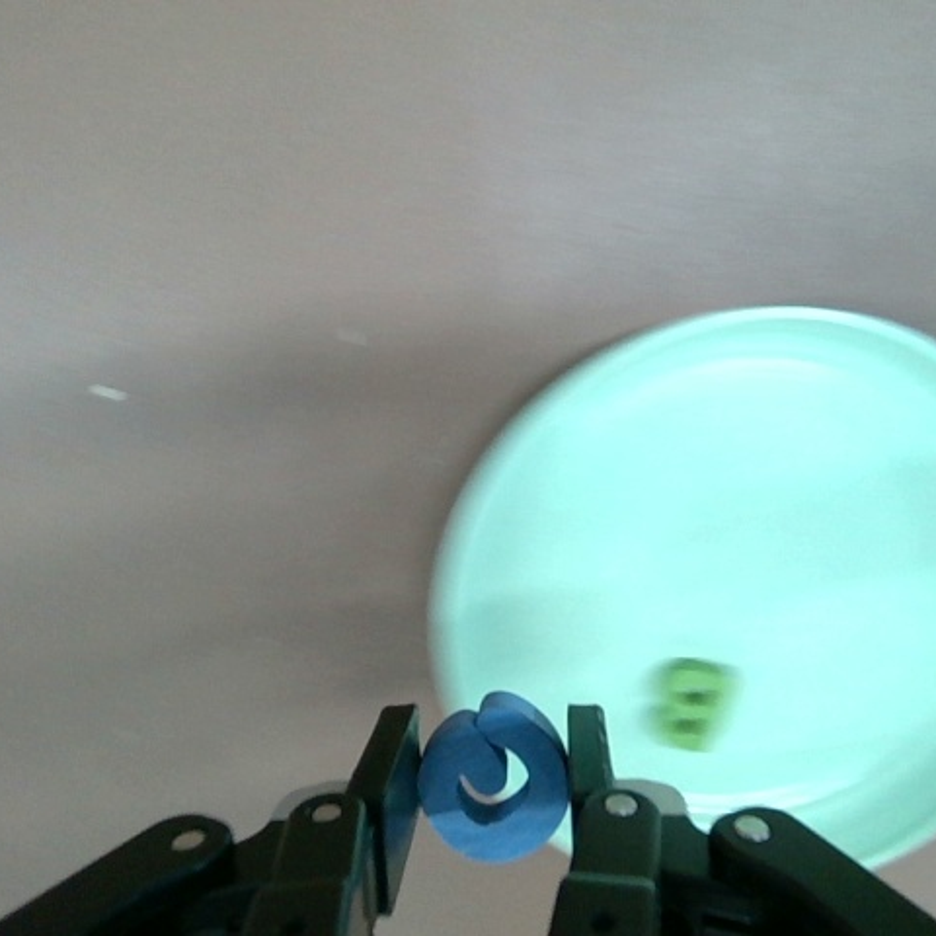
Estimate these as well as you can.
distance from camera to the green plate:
25 cm
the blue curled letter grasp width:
3 cm
